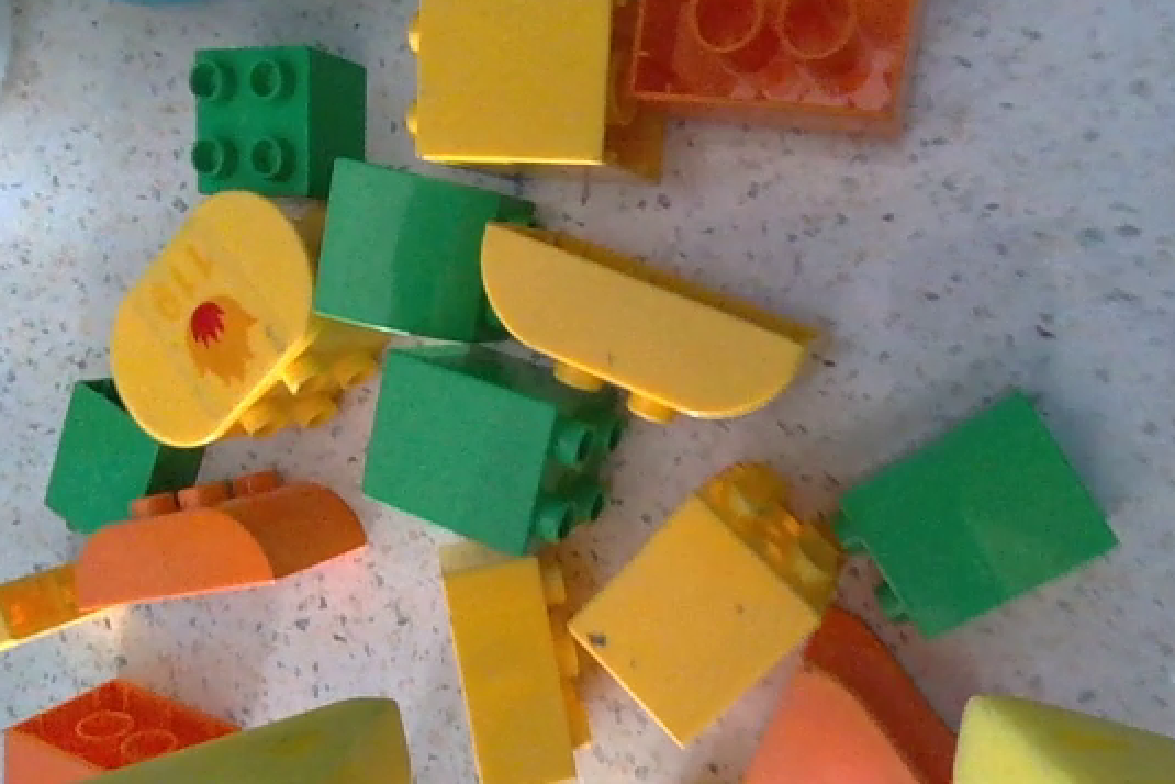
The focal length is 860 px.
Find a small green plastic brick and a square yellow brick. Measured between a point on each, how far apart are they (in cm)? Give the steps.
Small green plastic brick: pixel (484, 449), depth ≈ 16.5 cm
Square yellow brick: pixel (523, 58), depth ≈ 15.2 cm
Offset in the image plane ≈ 7.0 cm
Depth offset = 16.5 − 15.2 = 1.3 cm
Total distance = √(offset in the image plane² + depth offset²) = √(7.0² + 1.3²) = 7.1 cm
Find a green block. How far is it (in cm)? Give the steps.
Location: (987, 514)
Edge pixels: (883, 575), (1071, 465)
Span in pixels = √((1071 − 883)² + (575 − 465)²) = 218 px
Real span ≈ 3.8 cm
Distance = focal length × real span ÷ span in pixels = 860 × 3.8 ÷ 218 = 15.0 cm
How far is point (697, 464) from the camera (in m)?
0.185
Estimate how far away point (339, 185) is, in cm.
16.8
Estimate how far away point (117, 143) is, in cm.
22.4
